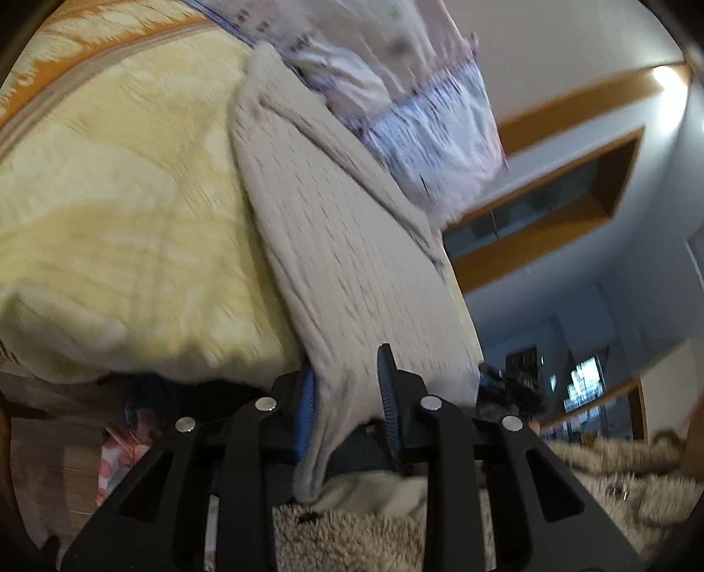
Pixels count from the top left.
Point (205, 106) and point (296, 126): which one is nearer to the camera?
point (205, 106)
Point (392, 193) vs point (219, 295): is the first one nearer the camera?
no
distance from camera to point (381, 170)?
~48.1 centimetres
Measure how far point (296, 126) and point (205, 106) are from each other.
~11.6 centimetres
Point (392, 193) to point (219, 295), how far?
~40.7 centimetres
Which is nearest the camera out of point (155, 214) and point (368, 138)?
point (155, 214)
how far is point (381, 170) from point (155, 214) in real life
~46.7 centimetres
